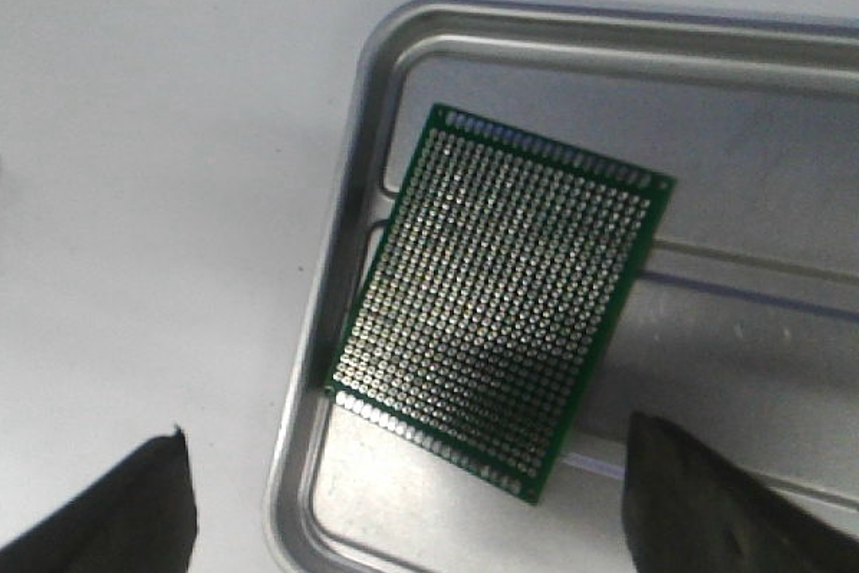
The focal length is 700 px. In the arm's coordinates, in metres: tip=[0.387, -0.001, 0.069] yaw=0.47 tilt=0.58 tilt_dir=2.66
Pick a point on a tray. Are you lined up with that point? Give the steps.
Tray: pixel (736, 345)
Spot straight below the gripper: (480, 444)
Offset right in the picture ≈ 0.054 m
Offset up in the picture ≈ 0.021 m
Picture right, in the arm's axes = (cos(yaw), sin(yaw)) = (cos(0.47), sin(0.47)) = (0.892, 0.453)
Picture up, in the arm's axes = (-sin(yaw), cos(yaw)) = (-0.453, 0.892)
Move = offset right × picture right + offset up × picture up = 0.054 × (0.892, 0.453) + 0.021 × (-0.453, 0.892) = (0.039, 0.043) m
Target = tip + move = (0.387, -0.001) + (0.039, 0.043) = (0.426, 0.042) m
Distance to move = √(0.039² + 0.043²) = 0.058 m
Lined up (within 0.02 m)? 0.058 ≥ 0.02, so no
